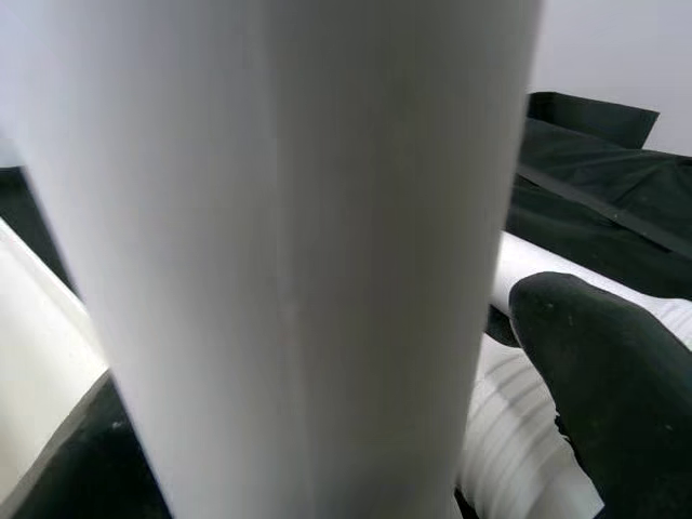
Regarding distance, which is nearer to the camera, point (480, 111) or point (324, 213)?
point (324, 213)

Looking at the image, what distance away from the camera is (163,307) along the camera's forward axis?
51mm

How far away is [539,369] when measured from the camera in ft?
0.285

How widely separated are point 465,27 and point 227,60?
2.4cm

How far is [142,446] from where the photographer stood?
2.43 inches

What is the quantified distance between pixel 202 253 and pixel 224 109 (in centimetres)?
1.5

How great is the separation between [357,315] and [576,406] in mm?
47

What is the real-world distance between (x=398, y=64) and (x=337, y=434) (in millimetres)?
44

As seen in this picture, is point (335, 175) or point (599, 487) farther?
point (599, 487)

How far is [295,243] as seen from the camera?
47mm

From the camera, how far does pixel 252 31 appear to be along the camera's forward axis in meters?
0.040

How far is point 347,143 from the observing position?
0.143ft

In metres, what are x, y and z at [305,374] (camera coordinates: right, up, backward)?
(-0.005, -0.015, -0.053)

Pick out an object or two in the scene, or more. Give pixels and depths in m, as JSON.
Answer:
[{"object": "leg", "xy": [292, 249], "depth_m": 0.047}]

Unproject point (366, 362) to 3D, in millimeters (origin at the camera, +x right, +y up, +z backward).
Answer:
(2, -13, -53)

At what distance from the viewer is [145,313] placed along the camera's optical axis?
0.052 meters

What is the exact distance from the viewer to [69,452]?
2.26 inches
